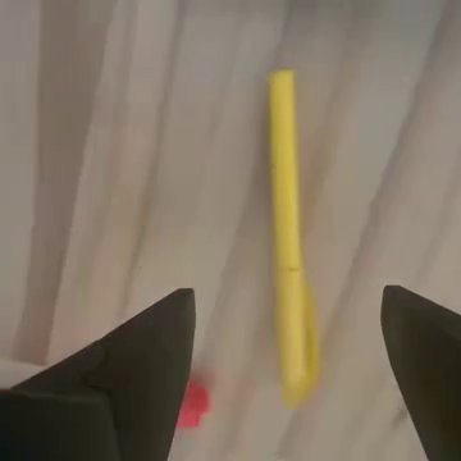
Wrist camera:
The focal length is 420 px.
> how far to the yellow marker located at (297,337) from gripper tips in each direction
Give it in cm. Roughly is fine. Digits only. Count right and down and forward as positive.
[+1, +5, +5]
